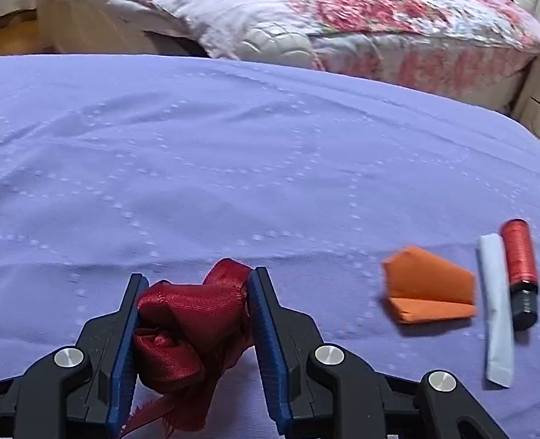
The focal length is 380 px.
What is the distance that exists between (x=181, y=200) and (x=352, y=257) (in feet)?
0.319

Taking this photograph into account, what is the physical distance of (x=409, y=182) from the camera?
0.255 metres

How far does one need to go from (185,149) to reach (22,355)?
6.24 inches

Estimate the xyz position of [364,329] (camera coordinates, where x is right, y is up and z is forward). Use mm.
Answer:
(46, -51, 171)

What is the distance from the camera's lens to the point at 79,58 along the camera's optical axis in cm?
30.7

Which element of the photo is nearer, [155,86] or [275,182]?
[275,182]

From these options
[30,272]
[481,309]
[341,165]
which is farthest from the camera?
[341,165]

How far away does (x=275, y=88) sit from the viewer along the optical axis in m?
0.308

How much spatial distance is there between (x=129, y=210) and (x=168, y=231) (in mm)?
26

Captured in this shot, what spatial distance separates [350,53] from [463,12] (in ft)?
2.021

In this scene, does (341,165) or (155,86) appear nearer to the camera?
(341,165)

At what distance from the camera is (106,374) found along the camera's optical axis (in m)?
0.070

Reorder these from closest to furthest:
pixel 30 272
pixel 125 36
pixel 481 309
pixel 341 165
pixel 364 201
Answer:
pixel 30 272, pixel 481 309, pixel 364 201, pixel 341 165, pixel 125 36

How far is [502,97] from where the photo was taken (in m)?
1.340

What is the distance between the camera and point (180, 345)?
9.7 centimetres

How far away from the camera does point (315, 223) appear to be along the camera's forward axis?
0.694 ft

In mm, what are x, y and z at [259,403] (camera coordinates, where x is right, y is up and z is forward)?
(-2, -72, 138)

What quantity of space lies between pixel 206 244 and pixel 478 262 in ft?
0.544

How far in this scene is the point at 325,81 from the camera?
0.337 metres

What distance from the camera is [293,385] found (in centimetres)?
7.3

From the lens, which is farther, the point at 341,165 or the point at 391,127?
the point at 391,127

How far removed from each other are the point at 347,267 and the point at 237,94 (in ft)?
0.559

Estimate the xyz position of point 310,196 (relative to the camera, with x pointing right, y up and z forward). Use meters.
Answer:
(0.024, 0.013, 0.227)
